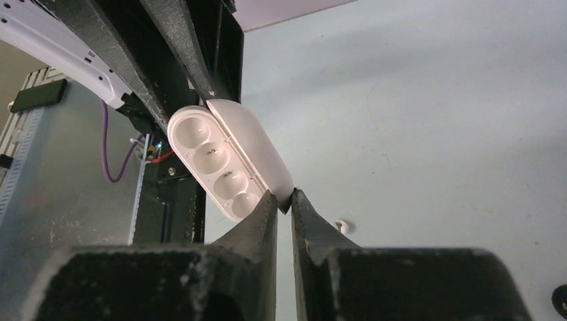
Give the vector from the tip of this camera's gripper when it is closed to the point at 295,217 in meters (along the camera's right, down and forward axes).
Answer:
(0.004, 0.003, -0.043)

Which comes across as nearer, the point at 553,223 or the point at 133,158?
the point at 553,223

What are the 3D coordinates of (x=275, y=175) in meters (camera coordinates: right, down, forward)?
(-0.005, 0.007, 0.138)

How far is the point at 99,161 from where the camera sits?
611mm

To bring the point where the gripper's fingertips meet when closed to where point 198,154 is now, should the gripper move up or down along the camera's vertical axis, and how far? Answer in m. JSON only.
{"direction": "up", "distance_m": 0.021}

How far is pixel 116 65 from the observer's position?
0.136 meters

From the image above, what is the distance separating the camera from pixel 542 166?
1.257 ft

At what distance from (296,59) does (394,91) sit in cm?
20.8

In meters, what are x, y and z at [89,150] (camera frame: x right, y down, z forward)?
(-0.437, -0.026, 0.634)

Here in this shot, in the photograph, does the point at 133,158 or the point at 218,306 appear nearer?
the point at 218,306

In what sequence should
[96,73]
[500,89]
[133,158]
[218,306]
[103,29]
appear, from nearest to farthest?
[218,306] < [103,29] < [96,73] < [500,89] < [133,158]

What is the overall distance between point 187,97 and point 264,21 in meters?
0.568

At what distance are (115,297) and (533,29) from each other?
25.84 inches

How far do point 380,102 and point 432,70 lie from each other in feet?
0.350

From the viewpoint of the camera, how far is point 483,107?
1.440 ft

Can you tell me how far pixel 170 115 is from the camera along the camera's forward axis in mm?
148

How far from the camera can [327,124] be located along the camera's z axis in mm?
501

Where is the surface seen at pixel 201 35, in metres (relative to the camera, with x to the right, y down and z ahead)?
(-0.043, -0.064, 0.145)

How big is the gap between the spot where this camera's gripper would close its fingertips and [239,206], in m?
0.025

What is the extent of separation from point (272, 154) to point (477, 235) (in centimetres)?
35.8

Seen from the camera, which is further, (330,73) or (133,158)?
(133,158)

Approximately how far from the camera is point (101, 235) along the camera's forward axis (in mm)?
527

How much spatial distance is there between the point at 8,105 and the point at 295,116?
849 millimetres

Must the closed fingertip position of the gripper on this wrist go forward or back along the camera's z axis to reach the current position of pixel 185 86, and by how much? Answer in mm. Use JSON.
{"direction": "forward", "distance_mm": 23}

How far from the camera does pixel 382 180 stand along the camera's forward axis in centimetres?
43.4

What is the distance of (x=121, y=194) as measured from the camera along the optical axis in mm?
555

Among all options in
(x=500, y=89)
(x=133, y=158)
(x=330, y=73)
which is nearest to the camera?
(x=500, y=89)
